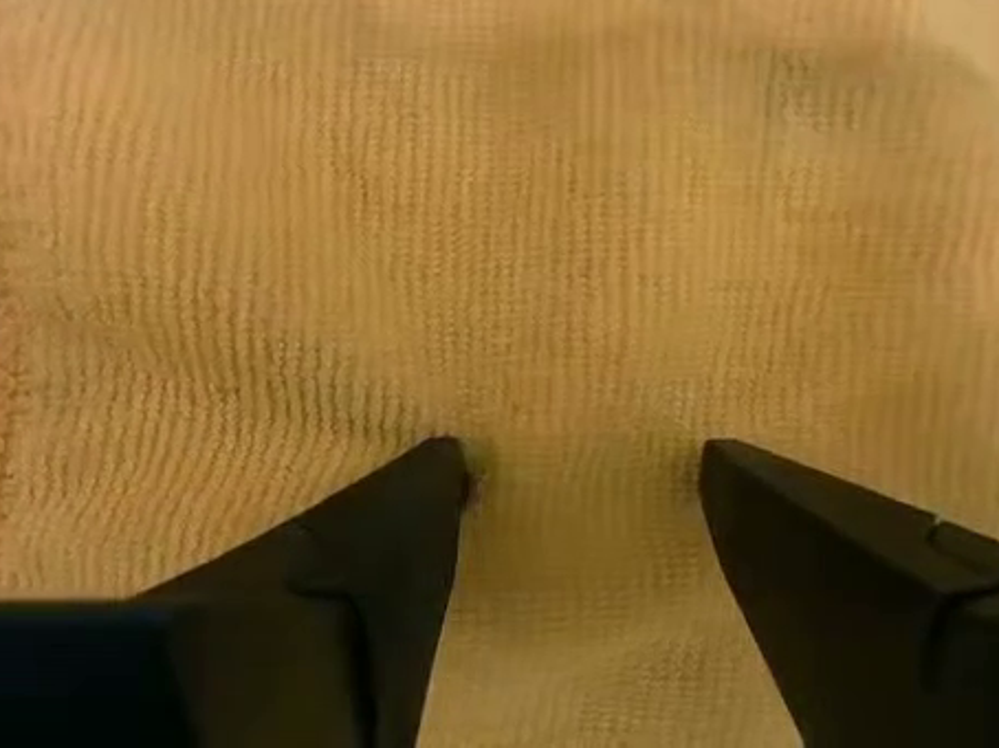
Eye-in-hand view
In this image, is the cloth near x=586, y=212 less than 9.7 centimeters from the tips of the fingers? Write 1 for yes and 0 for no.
1
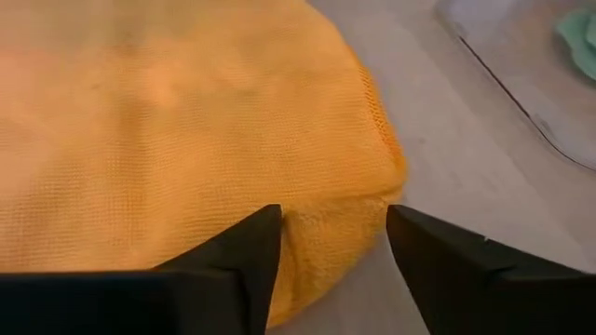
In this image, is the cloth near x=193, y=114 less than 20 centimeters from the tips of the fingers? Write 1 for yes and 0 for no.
1
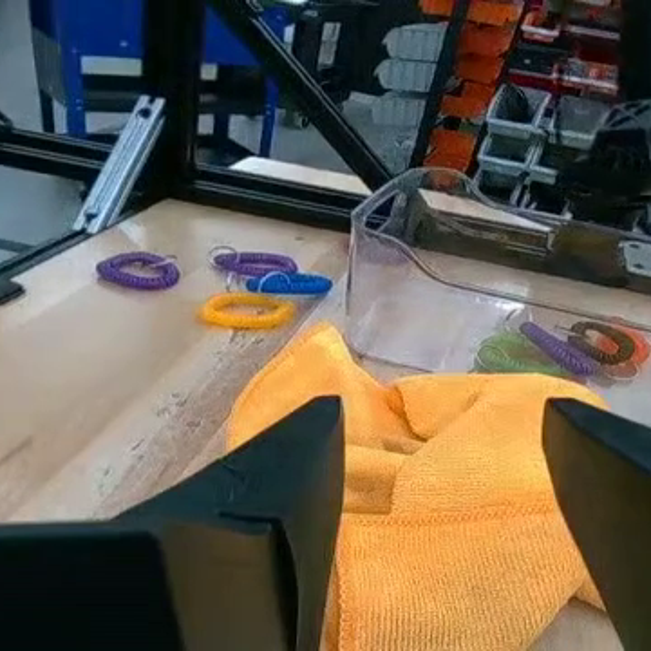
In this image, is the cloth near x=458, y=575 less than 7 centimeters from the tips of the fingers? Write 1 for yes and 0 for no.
0
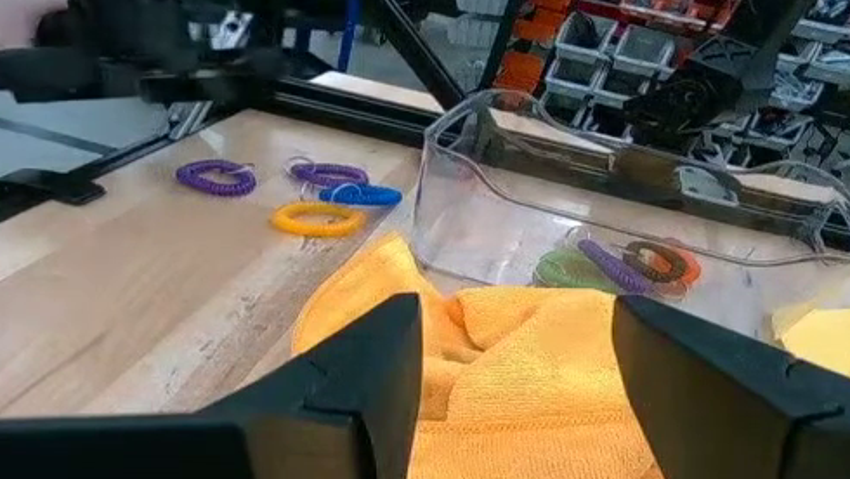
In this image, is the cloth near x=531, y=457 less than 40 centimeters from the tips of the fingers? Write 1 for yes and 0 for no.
1
